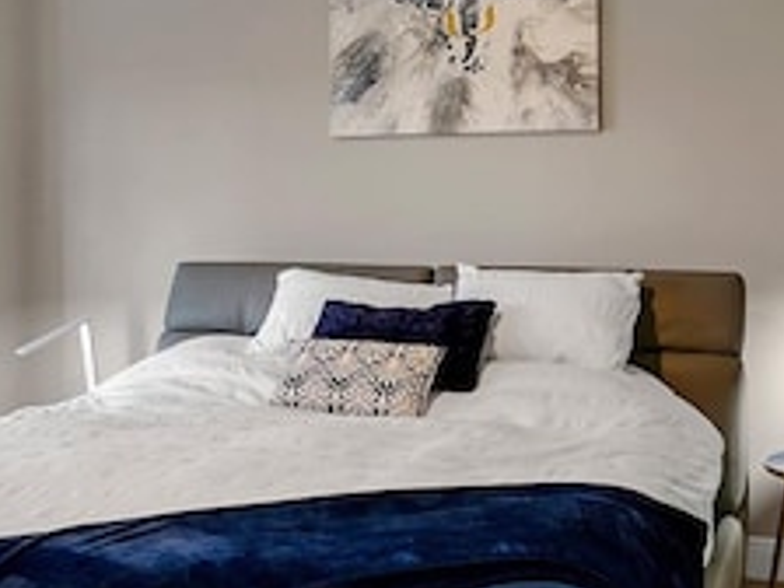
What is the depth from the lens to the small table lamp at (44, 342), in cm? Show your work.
Edges: (12, 353), (94, 353)
Actual span across the view ≈ 31.7 cm
Span in the image = 94 − 12 = 82 px
Focal length ≈ 1030 px
Distance from the camera = focal length × actual span ÷ span in the image = 1030 × 31.7 ÷ 82 = 398.2 cm
